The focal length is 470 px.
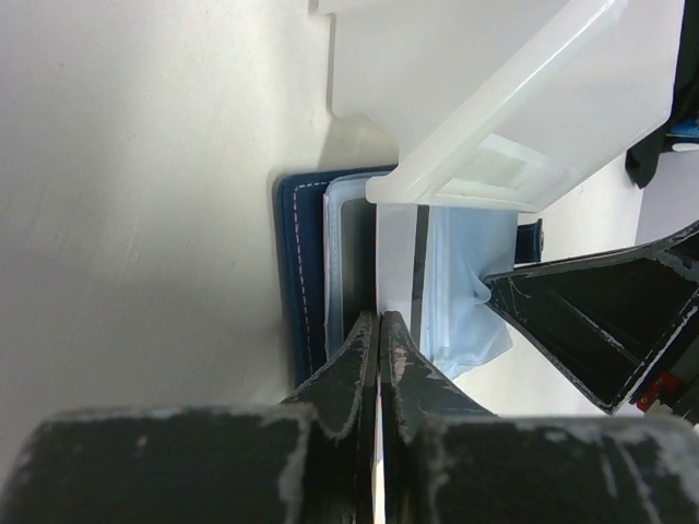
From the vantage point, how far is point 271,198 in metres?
0.127

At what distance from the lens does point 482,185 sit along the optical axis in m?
0.149

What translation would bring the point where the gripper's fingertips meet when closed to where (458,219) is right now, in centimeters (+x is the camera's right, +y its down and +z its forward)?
(3.7, -3.7, 5.0)

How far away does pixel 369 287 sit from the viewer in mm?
159

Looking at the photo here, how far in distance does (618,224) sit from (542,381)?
0.286 metres

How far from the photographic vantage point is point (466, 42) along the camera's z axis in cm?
11.4

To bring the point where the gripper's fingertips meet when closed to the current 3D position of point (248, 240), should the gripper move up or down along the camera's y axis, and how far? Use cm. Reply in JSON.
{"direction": "up", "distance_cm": 2.5}

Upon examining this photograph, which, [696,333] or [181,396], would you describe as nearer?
[181,396]

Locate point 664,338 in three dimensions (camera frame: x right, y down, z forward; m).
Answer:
(0.113, 0.028, 0.160)

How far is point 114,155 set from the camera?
95mm

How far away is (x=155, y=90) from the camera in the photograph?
0.100 metres

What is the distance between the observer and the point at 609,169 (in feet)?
1.540

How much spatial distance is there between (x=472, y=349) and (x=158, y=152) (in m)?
0.170

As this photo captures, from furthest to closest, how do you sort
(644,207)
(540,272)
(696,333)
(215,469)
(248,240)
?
(644,207), (540,272), (696,333), (248,240), (215,469)

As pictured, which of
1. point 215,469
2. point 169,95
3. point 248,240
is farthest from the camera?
point 248,240

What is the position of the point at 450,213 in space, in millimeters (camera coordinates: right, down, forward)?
(42, -20, 193)

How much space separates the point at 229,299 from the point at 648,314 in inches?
6.07

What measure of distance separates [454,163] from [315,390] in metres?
0.071

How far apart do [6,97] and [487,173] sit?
0.383 feet

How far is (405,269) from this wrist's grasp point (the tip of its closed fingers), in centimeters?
2.8

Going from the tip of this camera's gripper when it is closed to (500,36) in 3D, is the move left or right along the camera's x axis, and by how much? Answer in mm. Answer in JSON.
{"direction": "right", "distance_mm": 25}

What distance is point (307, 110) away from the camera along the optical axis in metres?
0.134

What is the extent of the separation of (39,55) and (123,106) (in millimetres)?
15

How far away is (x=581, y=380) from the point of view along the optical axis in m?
0.188

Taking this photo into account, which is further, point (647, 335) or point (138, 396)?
point (647, 335)

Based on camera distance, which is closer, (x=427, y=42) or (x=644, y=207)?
(x=427, y=42)

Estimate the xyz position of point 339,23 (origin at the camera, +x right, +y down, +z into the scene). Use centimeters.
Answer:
(-0.3, -7.0, 13.9)
